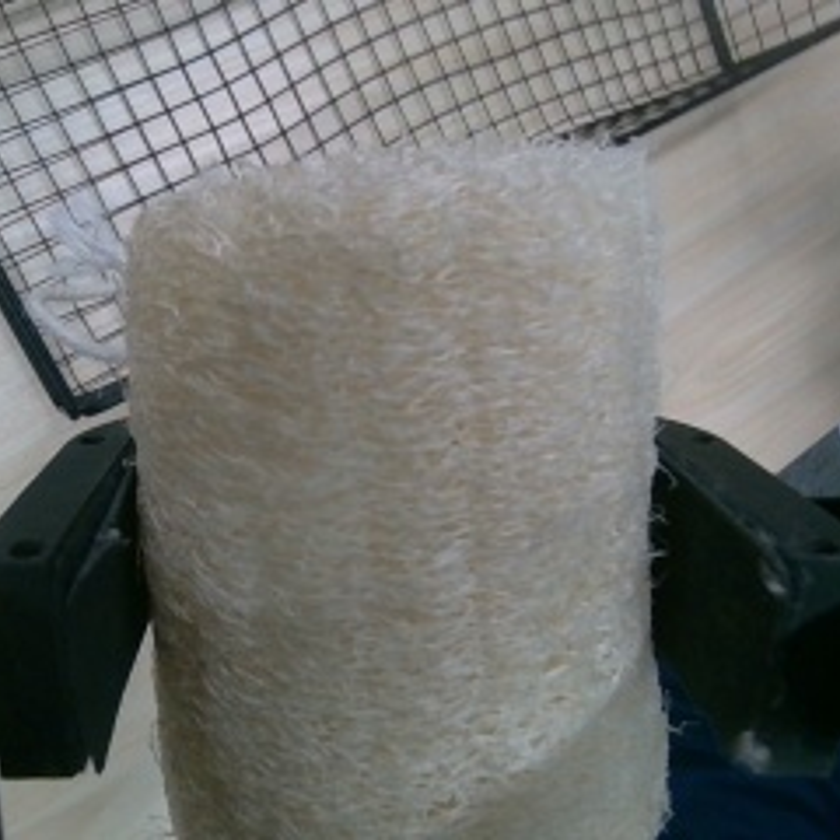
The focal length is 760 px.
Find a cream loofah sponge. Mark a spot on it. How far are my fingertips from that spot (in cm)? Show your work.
Where the fingertips would meet: pixel (380, 470), depth ≈ 11.4 cm
Cream loofah sponge: pixel (397, 509), depth ≈ 6.7 cm
Ahead = object depth − fingertip depth = 6.7 − 11.4 = -4.7 cm
Right of the fingertips ≈ -0.2 cm
Down from the fingertips ≈ 0.0 cm
Distance = √(ahead² + right² + down²) = √((-4.7)² + (-0.2)² + 0.0²) = 4.7 cm
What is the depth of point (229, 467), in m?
0.070
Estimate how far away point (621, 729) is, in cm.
7.5
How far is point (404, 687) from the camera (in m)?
0.069
